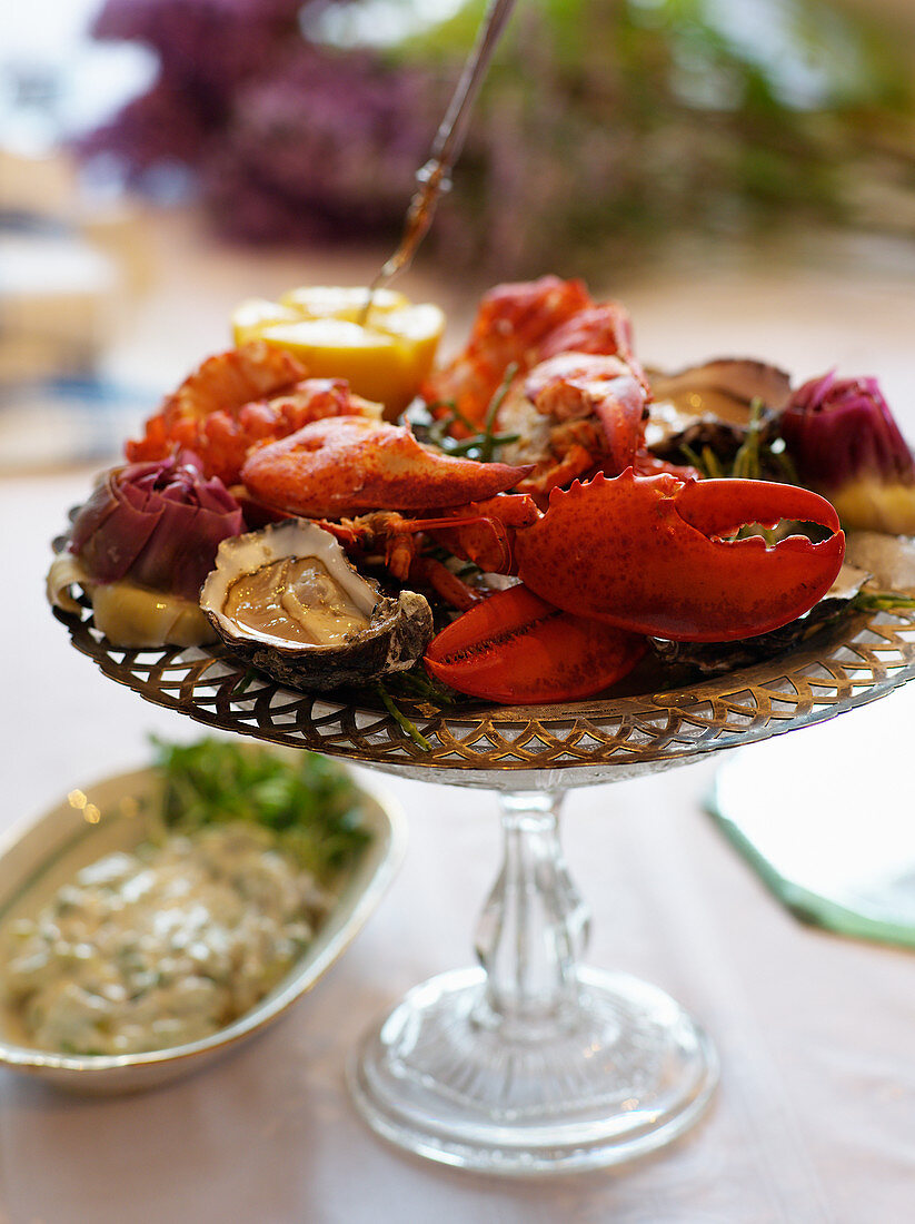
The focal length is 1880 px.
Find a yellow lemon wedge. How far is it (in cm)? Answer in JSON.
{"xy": [348, 339], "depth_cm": 79.1}
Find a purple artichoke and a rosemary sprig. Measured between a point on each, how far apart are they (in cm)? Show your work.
Purple artichoke: at (156, 525), depth: about 66.2 cm
Rosemary sprig: at (476, 437), depth: about 71.2 cm
Difference in the image plane: about 11.9 cm
Depth difference = 71.2 - 66.2 = 5.0 cm
Distance = sqrt(difference in the image plane^2 + depth difference^2) = sqrt(11.9^2 + 5.0^2) = 12.9 cm
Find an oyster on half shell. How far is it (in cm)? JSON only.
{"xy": [311, 610], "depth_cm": 63.8}
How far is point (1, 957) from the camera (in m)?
0.83
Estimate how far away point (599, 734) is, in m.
0.61
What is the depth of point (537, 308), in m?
0.81
